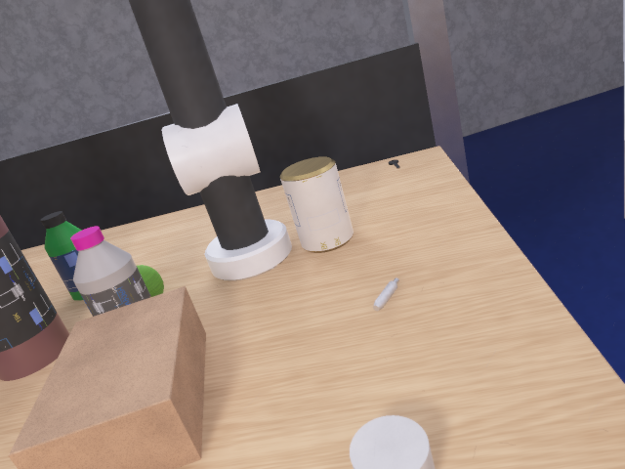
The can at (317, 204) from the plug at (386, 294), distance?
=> 0.164 meters.
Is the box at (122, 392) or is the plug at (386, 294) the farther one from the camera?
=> The plug.
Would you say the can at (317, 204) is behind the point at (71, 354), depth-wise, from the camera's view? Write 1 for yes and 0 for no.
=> 1
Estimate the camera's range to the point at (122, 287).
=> 0.514 meters.
